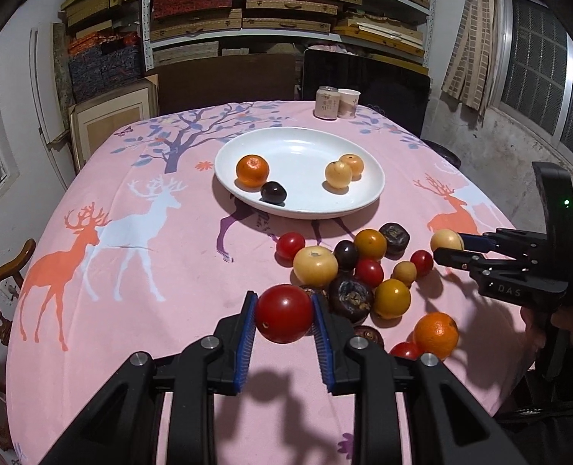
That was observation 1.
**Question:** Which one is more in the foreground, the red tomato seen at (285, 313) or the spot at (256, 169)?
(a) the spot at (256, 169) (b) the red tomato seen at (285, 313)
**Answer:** b

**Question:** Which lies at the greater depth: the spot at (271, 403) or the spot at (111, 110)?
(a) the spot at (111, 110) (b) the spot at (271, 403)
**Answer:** a

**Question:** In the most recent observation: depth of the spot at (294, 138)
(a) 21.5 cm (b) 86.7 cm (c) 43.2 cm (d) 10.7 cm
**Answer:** c

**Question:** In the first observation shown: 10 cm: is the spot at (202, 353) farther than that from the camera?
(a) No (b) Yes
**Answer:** a

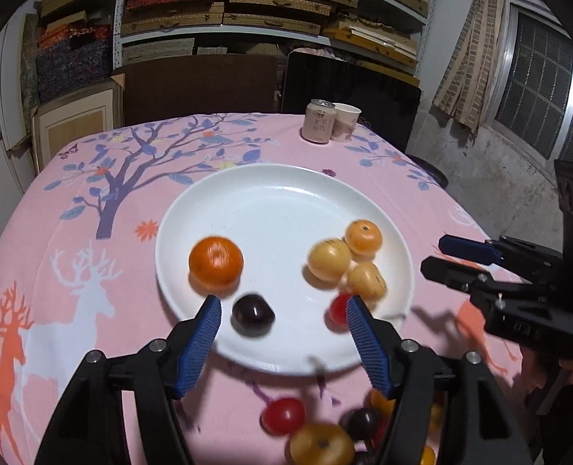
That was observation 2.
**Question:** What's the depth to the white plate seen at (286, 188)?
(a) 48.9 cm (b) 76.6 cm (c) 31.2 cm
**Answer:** c

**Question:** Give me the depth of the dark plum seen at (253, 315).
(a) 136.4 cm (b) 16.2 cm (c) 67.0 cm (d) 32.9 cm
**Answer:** b

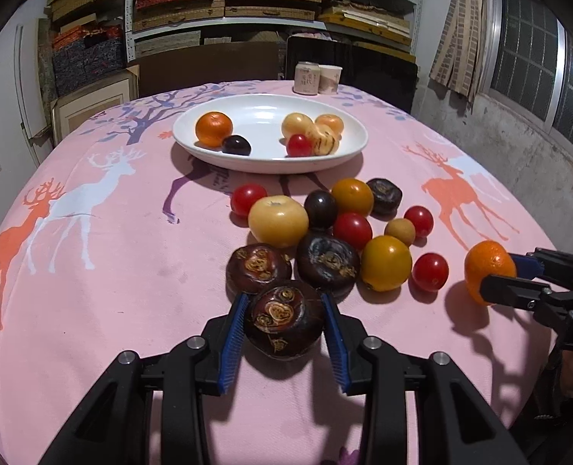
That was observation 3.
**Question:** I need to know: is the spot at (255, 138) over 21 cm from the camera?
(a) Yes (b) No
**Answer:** a

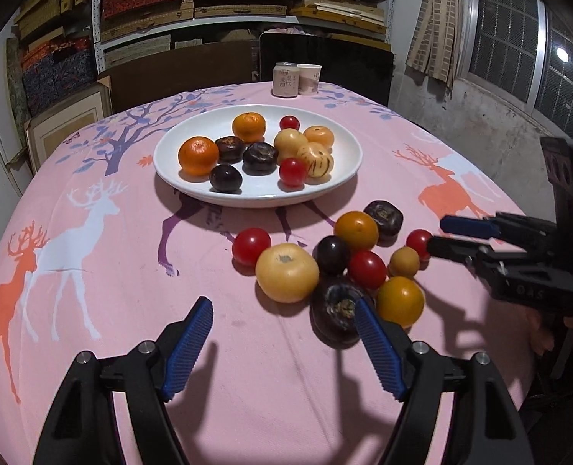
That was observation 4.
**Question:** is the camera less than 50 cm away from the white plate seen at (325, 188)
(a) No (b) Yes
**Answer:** b

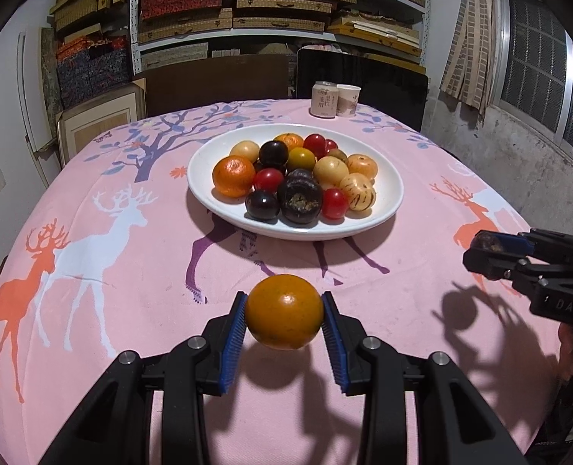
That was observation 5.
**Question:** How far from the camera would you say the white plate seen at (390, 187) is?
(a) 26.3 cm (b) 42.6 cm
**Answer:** a

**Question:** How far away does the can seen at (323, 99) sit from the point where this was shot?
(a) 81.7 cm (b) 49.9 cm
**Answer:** b

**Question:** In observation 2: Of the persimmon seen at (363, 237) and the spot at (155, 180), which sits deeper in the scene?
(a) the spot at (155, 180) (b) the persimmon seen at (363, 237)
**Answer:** a

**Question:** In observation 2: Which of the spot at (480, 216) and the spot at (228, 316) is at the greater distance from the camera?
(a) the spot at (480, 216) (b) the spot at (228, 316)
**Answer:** a

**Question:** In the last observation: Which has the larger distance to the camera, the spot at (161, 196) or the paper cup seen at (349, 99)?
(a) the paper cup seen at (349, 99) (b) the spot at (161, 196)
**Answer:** a

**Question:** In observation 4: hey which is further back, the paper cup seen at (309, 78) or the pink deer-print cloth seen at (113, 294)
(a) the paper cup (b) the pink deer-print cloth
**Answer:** a

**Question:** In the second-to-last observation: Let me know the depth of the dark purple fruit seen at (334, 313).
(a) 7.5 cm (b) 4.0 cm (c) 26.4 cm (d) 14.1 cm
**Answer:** d

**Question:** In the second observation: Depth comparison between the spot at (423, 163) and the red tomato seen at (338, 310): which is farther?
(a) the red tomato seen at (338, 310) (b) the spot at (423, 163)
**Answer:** b

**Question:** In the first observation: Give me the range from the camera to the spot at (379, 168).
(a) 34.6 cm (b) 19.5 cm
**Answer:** a

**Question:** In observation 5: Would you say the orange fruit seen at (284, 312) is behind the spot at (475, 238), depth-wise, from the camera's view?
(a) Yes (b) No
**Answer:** b

